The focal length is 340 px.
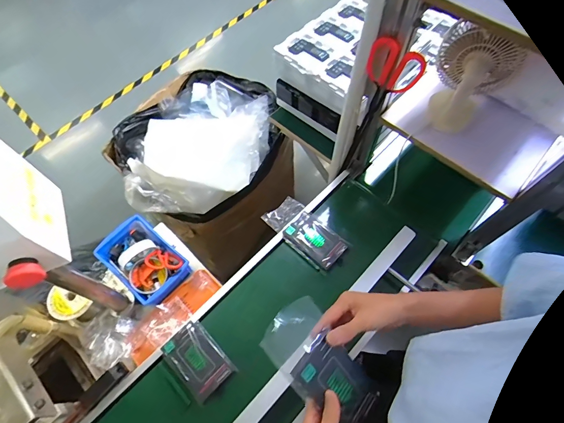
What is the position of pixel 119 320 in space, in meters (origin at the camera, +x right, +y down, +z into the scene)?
(-0.367, 0.246, 0.759)

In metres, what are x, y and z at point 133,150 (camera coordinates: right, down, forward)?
(-0.545, -0.224, 1.234)

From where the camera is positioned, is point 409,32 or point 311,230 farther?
point 311,230

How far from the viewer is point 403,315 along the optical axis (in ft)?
1.50

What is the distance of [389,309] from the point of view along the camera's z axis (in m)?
0.46

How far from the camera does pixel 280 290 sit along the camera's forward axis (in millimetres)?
730

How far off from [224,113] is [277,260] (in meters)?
0.68

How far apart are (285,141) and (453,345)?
85.6 cm

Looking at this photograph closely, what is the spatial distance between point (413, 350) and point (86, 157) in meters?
2.16

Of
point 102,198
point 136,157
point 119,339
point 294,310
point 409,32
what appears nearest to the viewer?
point 294,310

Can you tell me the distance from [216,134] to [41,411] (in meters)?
0.93

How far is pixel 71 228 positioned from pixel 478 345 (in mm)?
2378

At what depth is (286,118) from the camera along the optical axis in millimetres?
1106

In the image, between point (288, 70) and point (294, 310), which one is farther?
point (288, 70)

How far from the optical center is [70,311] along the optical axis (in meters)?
0.71

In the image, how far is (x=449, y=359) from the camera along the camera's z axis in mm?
387

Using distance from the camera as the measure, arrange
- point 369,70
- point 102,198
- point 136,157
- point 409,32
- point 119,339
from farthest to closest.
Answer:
point 102,198, point 136,157, point 119,339, point 369,70, point 409,32

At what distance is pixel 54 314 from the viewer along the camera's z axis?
27.72 inches

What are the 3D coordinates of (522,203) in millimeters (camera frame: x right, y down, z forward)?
(448, -16, 628)

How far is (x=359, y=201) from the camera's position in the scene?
34.09 inches

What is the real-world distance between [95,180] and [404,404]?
217.6cm

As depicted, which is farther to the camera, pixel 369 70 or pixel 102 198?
pixel 102 198

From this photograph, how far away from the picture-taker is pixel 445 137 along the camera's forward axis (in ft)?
2.37
